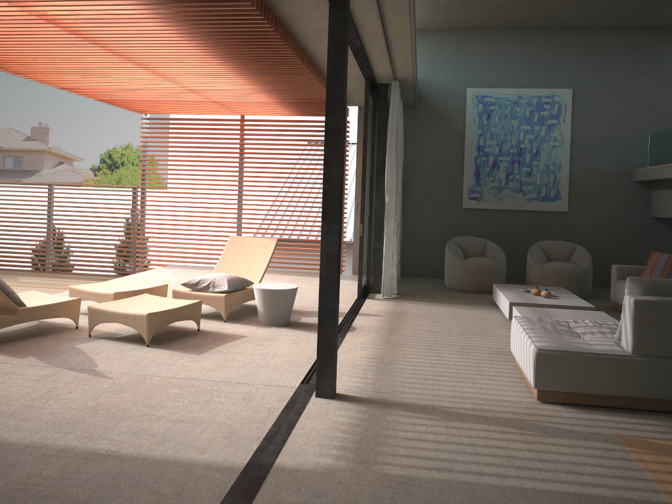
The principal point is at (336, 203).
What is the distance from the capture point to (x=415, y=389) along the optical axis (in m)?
4.06

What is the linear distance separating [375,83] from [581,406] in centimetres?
525

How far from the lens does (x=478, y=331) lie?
596 cm

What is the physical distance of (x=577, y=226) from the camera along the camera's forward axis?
9688 millimetres

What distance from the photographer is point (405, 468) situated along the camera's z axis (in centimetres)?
286

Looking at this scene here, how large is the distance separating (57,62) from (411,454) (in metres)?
5.87

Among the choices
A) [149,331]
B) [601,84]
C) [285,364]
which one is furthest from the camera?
[601,84]

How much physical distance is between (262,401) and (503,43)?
315 inches

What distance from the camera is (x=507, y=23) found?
9.59 meters

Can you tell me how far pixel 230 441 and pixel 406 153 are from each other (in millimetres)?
7508

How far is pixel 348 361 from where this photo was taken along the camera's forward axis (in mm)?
4690

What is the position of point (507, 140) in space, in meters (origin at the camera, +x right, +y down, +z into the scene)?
(2.91, -1.07, 9.82)

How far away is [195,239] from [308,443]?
803 centimetres

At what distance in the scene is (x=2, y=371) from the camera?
4206 millimetres

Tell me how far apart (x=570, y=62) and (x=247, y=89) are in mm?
5499

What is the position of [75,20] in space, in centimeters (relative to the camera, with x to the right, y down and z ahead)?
(-226, -158, 502)

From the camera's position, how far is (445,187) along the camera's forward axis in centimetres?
1000

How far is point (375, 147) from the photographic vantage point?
336 inches

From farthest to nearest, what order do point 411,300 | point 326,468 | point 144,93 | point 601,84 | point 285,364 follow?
point 601,84, point 144,93, point 411,300, point 285,364, point 326,468

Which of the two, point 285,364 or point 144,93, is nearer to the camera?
point 285,364

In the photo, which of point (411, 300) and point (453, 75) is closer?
point (411, 300)

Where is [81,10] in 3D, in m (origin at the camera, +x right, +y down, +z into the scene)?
(-2.04, -1.55, 4.66)

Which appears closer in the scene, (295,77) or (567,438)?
(567,438)
